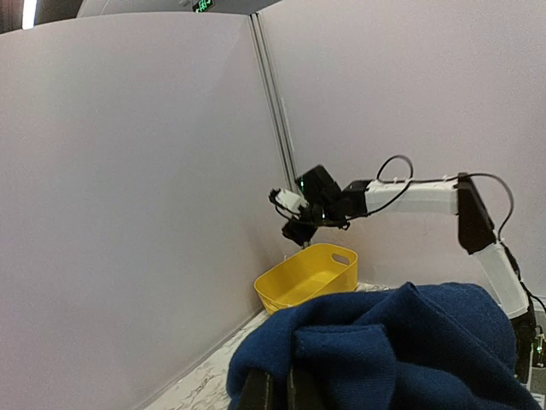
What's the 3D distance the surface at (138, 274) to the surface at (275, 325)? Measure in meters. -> Straight line: 0.64 meters.
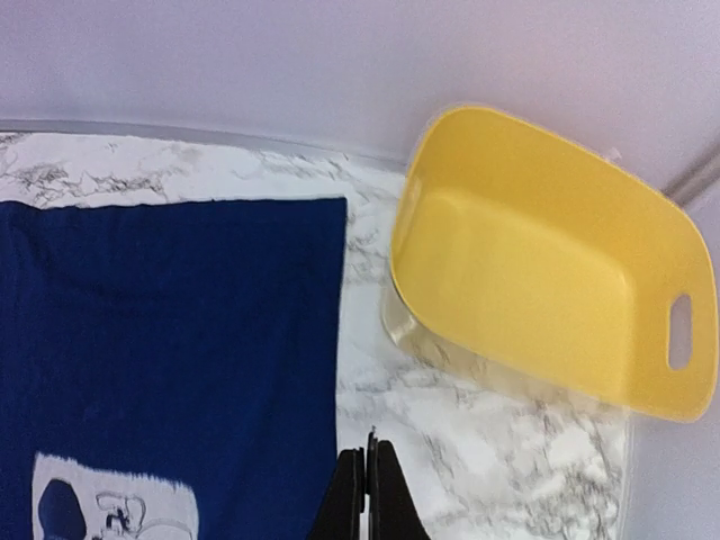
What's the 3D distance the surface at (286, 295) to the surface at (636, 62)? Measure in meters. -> Straight line: 0.37 meters.
